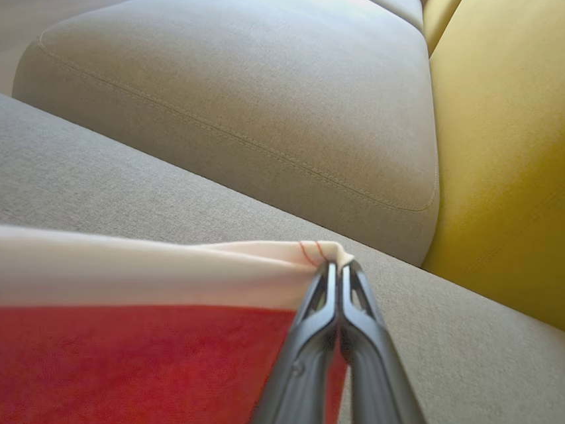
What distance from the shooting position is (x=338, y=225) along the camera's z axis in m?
0.39

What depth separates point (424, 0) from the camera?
79.56 inches

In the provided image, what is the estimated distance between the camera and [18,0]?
5.024ft

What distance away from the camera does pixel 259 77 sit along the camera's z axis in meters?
0.44

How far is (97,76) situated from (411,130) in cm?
39.6

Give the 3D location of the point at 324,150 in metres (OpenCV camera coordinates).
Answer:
(0.052, -0.075, 0.404)

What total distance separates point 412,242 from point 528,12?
1.557ft

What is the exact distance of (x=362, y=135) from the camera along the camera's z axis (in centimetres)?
42.1

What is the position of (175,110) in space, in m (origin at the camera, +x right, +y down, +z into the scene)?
(-0.119, -0.113, 0.402)

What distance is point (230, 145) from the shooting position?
1.322ft

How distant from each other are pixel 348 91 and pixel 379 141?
0.12 m

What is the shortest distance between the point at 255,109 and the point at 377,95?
221 millimetres

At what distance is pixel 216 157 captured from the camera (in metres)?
0.41

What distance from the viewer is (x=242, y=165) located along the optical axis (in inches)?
15.86

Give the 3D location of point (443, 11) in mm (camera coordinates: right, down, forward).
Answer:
(634, -797, 1265)

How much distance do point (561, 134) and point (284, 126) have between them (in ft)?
1.01

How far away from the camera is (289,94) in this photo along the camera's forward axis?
0.45 metres
